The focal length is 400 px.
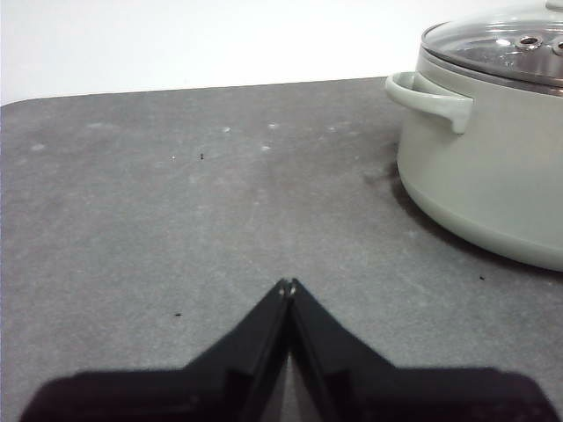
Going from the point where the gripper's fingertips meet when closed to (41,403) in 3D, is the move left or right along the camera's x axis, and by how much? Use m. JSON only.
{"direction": "left", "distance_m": 0.032}

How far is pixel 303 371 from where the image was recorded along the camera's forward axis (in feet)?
0.321

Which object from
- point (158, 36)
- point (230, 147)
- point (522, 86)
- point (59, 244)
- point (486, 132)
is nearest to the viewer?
point (522, 86)

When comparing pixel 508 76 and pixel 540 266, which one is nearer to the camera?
pixel 508 76

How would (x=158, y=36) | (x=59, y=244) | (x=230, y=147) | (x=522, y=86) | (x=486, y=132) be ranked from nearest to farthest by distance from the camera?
(x=522, y=86), (x=486, y=132), (x=59, y=244), (x=230, y=147), (x=158, y=36)

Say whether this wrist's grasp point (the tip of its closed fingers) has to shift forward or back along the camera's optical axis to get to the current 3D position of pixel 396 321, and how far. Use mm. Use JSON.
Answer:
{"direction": "forward", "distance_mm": 130}

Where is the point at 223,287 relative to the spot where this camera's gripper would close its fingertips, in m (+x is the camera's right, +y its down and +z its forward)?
(-0.047, 0.029, 0.160)

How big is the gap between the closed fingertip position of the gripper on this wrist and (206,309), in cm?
15.8

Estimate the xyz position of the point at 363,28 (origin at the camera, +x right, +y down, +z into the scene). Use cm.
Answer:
(12.7, -30.7, 67.3)

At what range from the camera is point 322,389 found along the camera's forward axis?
0.075m

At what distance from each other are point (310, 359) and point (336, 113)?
1.722 ft

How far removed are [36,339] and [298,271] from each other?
7.07 inches

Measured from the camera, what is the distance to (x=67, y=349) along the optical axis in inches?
9.88

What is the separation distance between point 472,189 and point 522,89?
7.3 centimetres

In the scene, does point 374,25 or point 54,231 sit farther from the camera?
point 374,25

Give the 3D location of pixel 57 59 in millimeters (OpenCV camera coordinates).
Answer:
(-376, -248, 654)

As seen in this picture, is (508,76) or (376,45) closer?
(508,76)

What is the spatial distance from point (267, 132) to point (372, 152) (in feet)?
0.472

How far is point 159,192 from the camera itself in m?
0.406

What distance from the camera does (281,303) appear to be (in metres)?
0.110

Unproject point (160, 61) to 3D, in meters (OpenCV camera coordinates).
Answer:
(-0.213, -0.251, 0.672)

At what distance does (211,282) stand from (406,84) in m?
0.211

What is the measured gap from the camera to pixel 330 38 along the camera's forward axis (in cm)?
67.6

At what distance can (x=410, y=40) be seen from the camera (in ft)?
2.266

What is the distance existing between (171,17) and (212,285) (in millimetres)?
515

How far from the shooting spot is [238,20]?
2.124 feet

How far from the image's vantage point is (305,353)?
0.090 meters
